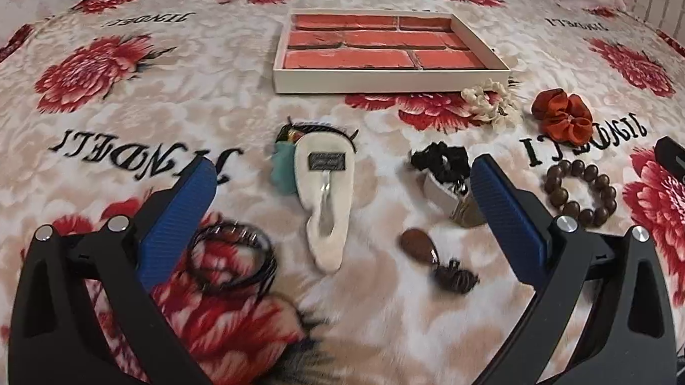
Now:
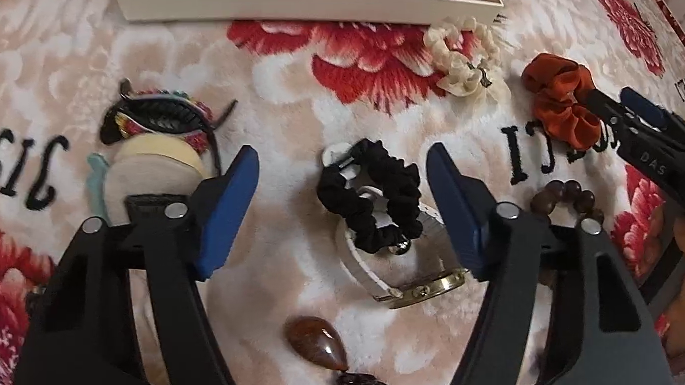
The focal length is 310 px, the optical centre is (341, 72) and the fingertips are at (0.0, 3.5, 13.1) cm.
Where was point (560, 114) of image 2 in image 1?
[558, 124]
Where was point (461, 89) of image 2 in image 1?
[487, 117]
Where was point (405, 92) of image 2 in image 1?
[454, 124]
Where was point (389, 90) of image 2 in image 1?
[444, 124]
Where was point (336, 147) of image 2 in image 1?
[418, 149]
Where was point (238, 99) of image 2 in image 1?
[359, 129]
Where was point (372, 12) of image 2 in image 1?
[429, 87]
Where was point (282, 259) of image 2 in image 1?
[393, 202]
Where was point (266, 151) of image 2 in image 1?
[378, 153]
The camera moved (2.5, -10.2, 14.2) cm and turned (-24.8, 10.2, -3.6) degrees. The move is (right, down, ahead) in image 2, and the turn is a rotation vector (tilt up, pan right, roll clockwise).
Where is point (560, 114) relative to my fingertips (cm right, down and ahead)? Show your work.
Match in image 1: (558, 124)
Lens distortion: too large to triangulate
Depth by eye: about 21.1 cm
Right of the camera: about 18.4 cm
Down from the camera: about 3.6 cm
Offset = (right, down, depth) - fingertips = (18.4, 3.6, 21.1) - (0.0, 3.5, 13.1) = (18.4, 0.1, 8.0) cm
Between the fingers? no
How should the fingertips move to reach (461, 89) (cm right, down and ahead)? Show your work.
Match in image 1: (487, 117)
Lens distortion: too large to triangulate
Depth by eye: about 21.5 cm
Right of the camera: about 8.8 cm
Down from the camera: about 1.2 cm
Offset = (right, down, depth) - fingertips = (8.8, 1.2, 21.5) - (0.0, 3.5, 13.1) = (8.8, -2.3, 8.4) cm
Between the fingers? no
